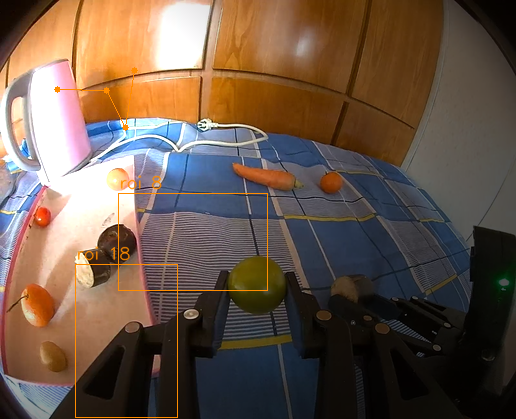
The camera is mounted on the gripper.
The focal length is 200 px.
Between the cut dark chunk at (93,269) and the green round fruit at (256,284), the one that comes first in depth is the green round fruit.
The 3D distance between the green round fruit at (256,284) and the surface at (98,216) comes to 23.0 centimetres.
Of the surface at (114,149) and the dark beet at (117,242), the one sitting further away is the surface at (114,149).
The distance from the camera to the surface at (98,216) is 19.6 centimetres.
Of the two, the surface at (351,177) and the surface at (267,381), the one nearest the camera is the surface at (267,381).
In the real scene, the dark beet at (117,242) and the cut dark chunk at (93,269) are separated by 3.8 centimetres, point to point.
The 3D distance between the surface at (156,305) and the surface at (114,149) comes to 36.1 centimetres.
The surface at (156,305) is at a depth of 14.4 centimetres.
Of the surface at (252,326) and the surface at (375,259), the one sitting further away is the surface at (375,259).
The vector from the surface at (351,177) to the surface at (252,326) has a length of 37.6 centimetres.
